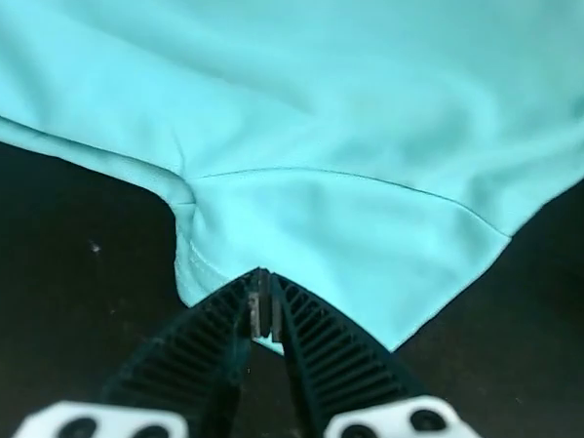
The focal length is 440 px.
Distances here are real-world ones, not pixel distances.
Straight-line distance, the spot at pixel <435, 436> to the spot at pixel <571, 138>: sixteen centimetres.
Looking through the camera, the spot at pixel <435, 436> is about seven centimetres away.
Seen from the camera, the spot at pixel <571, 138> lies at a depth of nineteen centimetres.
